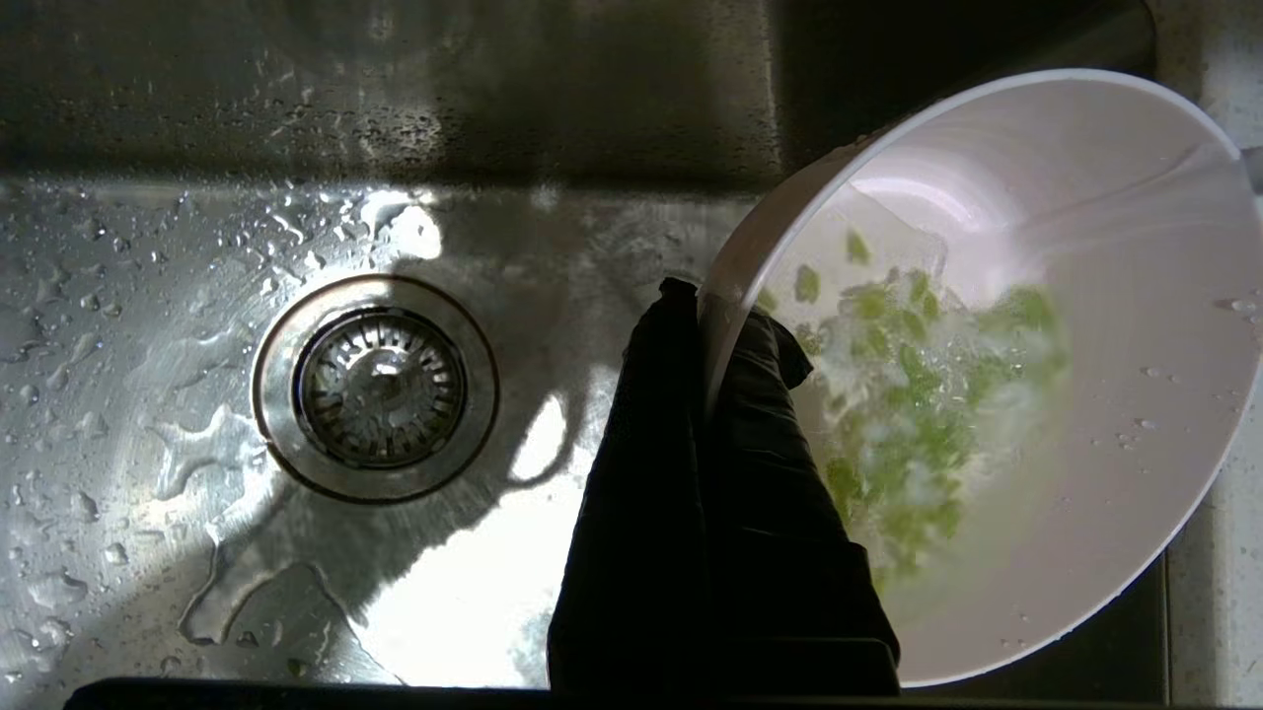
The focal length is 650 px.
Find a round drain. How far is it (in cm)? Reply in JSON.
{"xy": [375, 371], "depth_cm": 32.4}
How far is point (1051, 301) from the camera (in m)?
0.171
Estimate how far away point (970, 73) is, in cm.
23.1
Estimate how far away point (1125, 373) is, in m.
0.165
